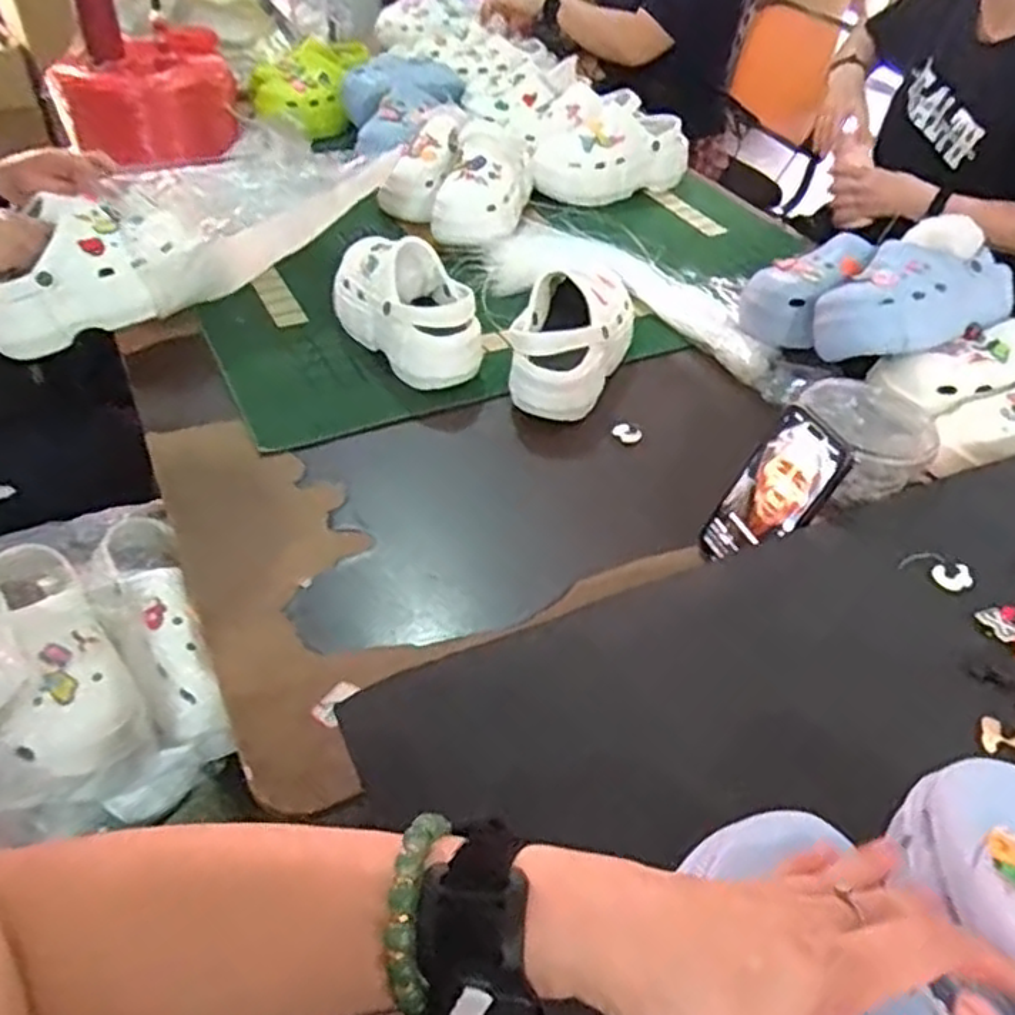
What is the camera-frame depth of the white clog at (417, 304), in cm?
94.9
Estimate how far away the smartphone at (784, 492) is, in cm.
70.3
